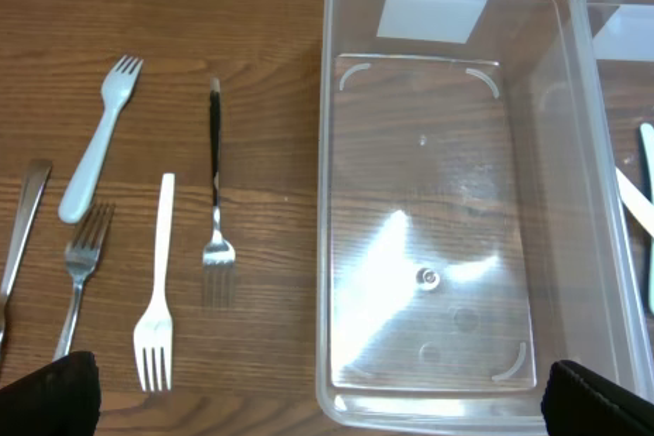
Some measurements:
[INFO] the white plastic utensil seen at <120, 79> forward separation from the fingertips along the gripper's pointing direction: 13.2 in
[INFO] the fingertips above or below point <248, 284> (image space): below
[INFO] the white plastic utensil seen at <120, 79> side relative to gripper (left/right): left
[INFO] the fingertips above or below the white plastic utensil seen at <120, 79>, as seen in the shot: below
